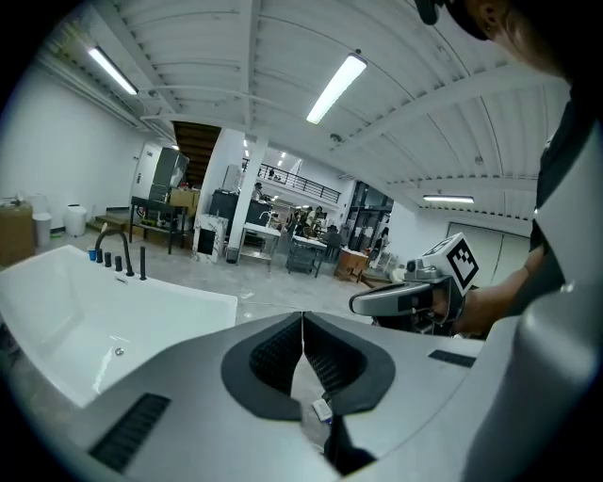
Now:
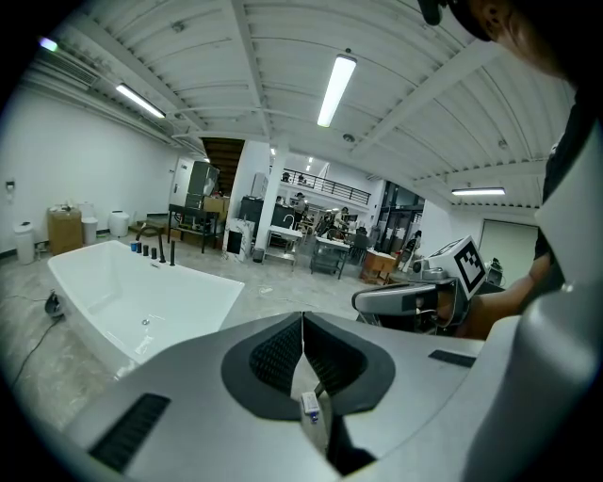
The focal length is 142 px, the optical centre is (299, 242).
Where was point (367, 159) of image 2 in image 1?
[346, 160]
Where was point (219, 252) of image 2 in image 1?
[188, 253]
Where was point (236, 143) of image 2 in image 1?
[210, 130]
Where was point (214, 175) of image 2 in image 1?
[183, 164]
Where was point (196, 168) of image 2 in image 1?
[164, 155]
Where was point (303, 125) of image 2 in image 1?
[289, 119]
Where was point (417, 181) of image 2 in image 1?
[391, 184]
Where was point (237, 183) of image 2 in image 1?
[209, 174]
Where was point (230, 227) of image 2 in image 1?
[201, 224]
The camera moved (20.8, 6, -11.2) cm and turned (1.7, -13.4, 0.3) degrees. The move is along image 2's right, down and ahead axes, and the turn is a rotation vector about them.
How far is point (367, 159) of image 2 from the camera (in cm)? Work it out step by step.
Same point in image 1: (346, 160)
Lens distortion: too large to triangulate
Depth ≈ 287.1 cm
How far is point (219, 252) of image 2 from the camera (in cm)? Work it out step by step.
Same point in image 1: (188, 253)
Lens distortion: too large to triangulate
Depth ≈ 282.6 cm
